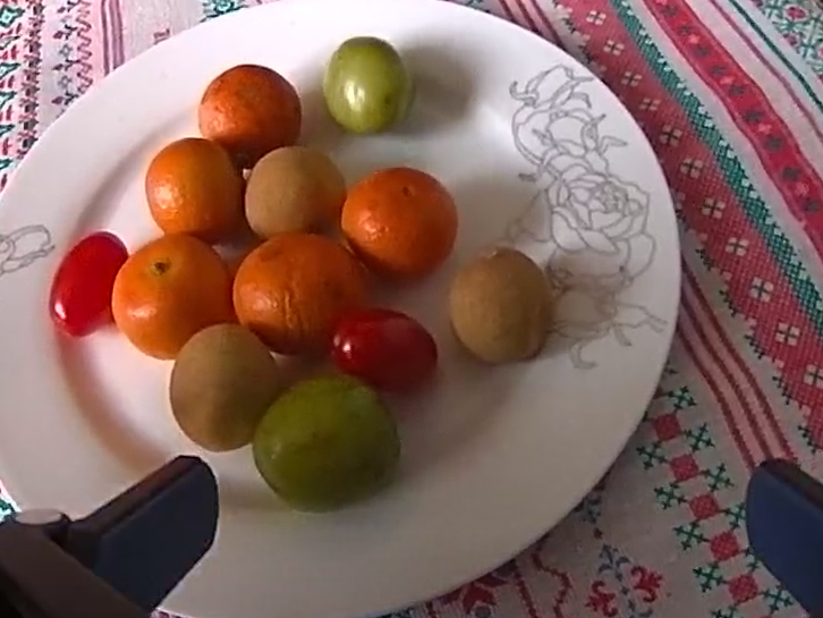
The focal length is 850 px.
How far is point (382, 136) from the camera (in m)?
0.255
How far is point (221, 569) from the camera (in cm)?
17.8
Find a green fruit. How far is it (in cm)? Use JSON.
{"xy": [324, 445], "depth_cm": 17.5}
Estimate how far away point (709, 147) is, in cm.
24.7
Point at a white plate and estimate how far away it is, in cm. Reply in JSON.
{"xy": [539, 153], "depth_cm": 24.4}
